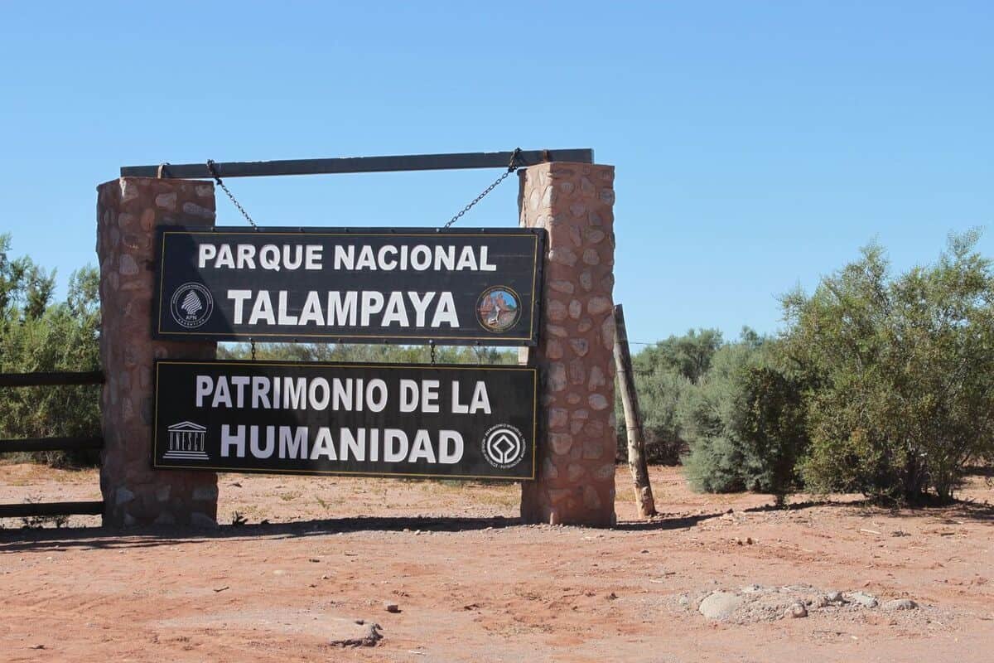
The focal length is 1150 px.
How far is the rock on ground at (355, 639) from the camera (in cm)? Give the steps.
Opposite edges: (330, 640), (382, 640)
Physical span ≈ 33.2 cm
Span in pixels = 382 − 330 = 52 px
Distance from the camera = focal length × physical span / span in pixels = 1150 × 33.2 / 52 = 734.2 cm
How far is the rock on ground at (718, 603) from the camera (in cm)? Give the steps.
Opposite edges: (698, 604), (742, 604)
Physical span ≈ 31.0 cm
Span in pixels = 742 − 698 = 44 px
Distance from the camera = focal length × physical span / span in pixels = 1150 × 31.0 / 44 = 810.2 cm
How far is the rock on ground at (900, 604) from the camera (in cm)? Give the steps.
Opposite edges: (882, 605), (917, 604)
Physical span ≈ 25.2 cm
Span in pixels = √((917 − 882)² + (605 − 604)²) = 35 px
Distance from the camera = focal length × physical span / span in pixels = 1150 × 25.2 / 35 = 828.0 cm
